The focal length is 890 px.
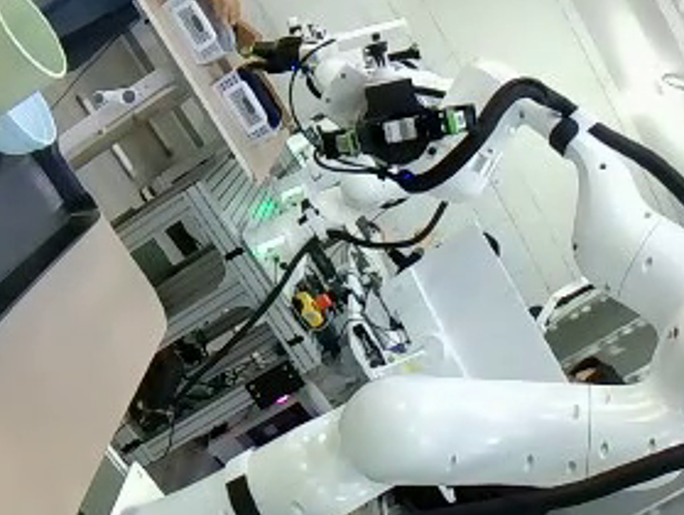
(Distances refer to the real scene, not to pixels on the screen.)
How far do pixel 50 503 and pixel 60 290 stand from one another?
10.48 inches

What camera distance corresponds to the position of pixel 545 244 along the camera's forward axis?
4.478 metres

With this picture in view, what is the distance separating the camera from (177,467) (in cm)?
289.6

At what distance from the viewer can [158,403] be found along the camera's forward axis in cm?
259.9

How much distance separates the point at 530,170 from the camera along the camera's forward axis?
4.371 meters

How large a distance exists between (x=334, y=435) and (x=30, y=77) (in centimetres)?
48.7

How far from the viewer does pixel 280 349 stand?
2506 mm

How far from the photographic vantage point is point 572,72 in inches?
177.49

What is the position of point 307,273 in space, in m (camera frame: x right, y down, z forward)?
(-0.100, 0.044, 2.584)

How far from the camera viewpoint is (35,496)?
0.602 meters

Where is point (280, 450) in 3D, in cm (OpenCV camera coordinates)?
(-6.5, 20.0, 91.5)

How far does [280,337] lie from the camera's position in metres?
2.430

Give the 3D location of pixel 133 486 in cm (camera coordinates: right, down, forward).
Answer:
(-25.2, 26.8, 101.9)

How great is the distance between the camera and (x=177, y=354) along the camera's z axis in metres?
2.780
